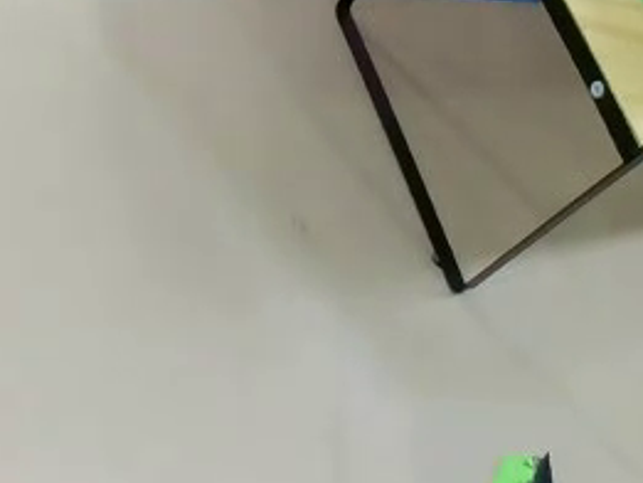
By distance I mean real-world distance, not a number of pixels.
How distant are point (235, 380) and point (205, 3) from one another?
258 mm

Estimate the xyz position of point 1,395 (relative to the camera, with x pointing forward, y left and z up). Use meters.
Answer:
(0.393, 0.150, -0.070)

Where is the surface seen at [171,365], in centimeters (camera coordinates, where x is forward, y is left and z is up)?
(45.3, 7.9, -6.4)

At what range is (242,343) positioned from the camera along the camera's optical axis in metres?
0.465

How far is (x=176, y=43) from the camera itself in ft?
1.778

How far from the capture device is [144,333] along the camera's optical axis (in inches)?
17.89

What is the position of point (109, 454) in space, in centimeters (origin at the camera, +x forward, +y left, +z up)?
(41.3, 10.4, -10.2)

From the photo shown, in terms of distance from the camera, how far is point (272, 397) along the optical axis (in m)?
0.458

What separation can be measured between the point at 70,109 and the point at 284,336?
0.174 m

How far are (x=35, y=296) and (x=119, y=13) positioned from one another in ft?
0.655

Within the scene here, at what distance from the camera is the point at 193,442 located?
1.446 feet

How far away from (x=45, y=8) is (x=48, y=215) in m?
0.138

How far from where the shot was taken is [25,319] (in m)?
0.420

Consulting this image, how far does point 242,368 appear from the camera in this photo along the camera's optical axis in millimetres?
460

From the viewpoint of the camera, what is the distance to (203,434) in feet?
1.451

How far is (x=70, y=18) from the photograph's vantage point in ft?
1.693

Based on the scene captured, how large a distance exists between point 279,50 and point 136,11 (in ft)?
0.323
